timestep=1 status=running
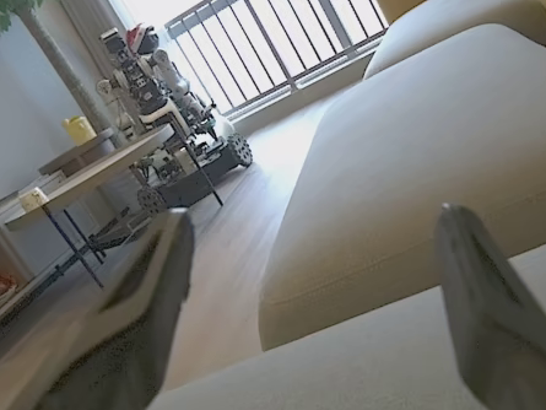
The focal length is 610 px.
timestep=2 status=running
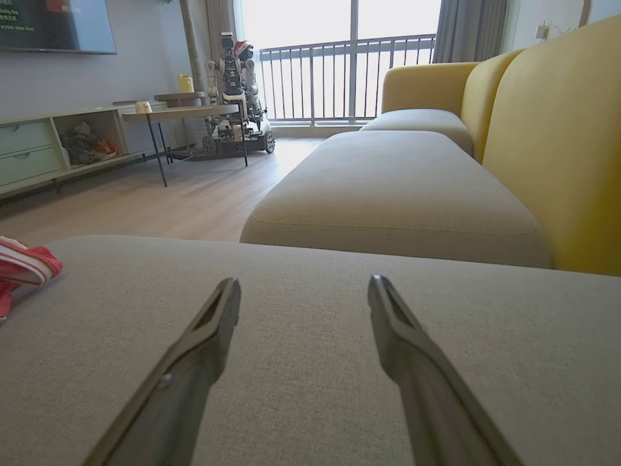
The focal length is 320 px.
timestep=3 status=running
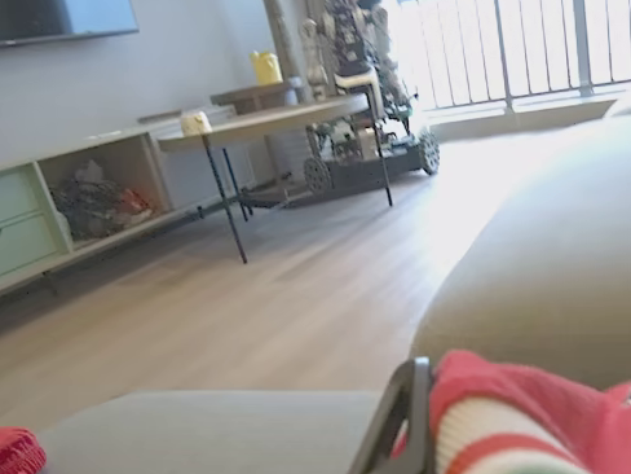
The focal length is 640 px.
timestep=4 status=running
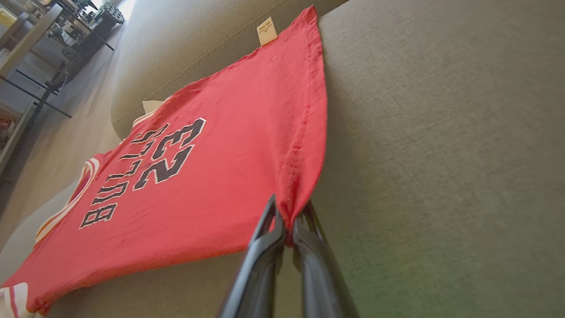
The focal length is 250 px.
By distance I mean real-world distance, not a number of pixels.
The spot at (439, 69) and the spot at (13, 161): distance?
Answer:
Around 3.12 m
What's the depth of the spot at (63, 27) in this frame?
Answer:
Around 2.46 m
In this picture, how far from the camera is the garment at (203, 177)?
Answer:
Around 0.21 m
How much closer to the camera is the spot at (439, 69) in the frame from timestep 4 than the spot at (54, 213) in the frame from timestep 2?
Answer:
1.59 m
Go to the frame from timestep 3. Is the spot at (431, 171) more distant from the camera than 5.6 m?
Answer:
No
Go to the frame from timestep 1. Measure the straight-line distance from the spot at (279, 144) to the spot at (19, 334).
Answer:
Around 1.68 m
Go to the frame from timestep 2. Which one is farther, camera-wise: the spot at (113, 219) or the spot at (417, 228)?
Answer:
The spot at (113, 219)
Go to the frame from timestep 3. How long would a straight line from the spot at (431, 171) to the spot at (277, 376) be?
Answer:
Around 2.04 m
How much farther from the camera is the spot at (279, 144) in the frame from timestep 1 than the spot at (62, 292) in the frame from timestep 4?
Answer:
3.37 m
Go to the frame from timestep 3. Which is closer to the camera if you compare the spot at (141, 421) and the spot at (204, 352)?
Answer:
The spot at (141, 421)
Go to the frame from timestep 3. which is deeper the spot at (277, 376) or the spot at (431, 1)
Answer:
The spot at (431, 1)
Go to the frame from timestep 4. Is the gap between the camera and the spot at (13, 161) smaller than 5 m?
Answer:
Yes
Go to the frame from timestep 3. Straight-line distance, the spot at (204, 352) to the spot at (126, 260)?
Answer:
Around 1.37 m
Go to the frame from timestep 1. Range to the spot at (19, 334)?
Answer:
Around 2.75 m
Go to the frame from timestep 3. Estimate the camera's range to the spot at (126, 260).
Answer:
Around 2.92 m
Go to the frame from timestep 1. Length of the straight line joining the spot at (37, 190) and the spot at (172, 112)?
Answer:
Around 0.95 m
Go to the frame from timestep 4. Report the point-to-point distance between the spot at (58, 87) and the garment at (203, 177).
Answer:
Around 3.10 m
